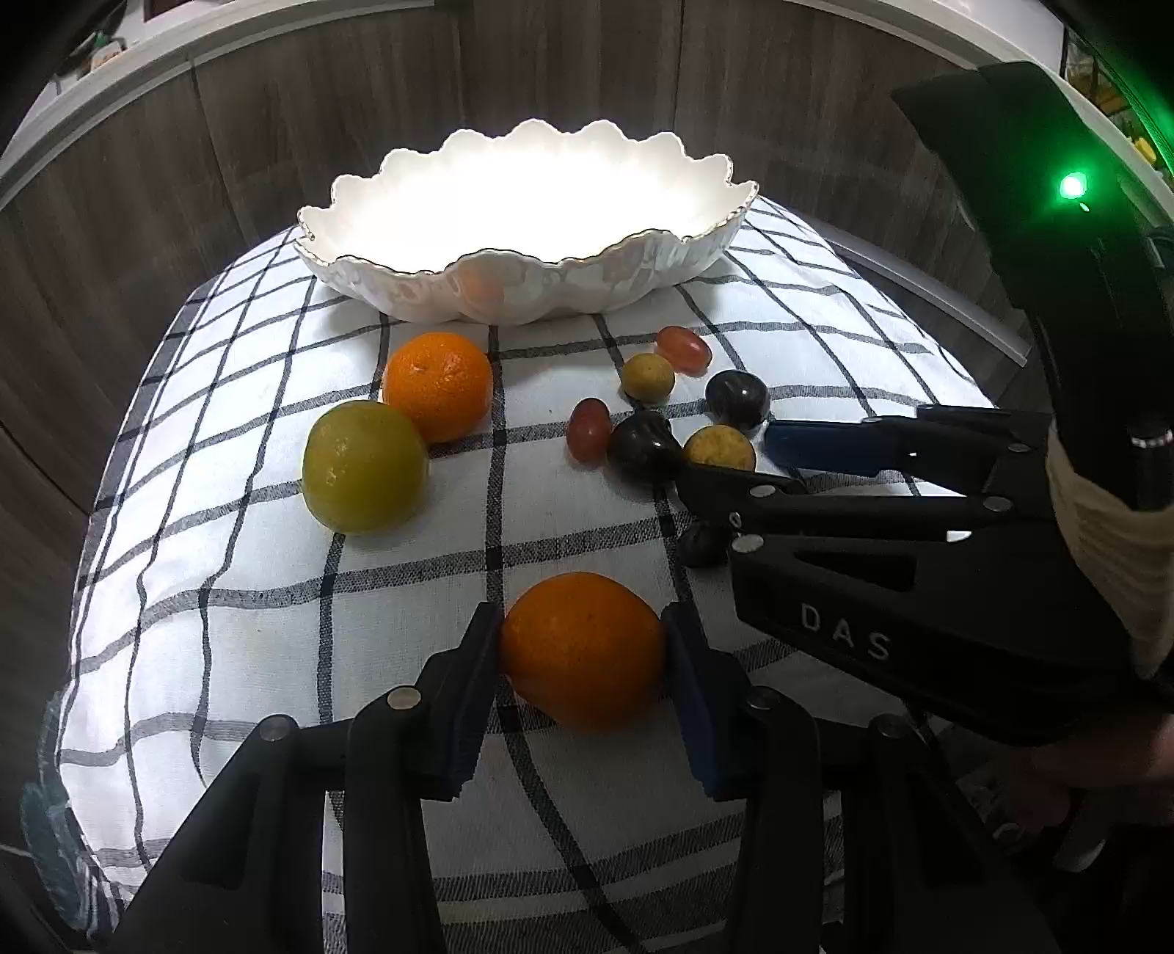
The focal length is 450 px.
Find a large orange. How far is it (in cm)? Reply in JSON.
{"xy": [580, 641], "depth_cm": 9.5}
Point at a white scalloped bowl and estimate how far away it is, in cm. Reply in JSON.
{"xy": [532, 223], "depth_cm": 29.4}
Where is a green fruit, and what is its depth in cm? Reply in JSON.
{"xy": [365, 461], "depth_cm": 13.0}
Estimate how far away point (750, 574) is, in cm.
8.4
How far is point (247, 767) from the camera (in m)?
0.05
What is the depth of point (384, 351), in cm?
22.1
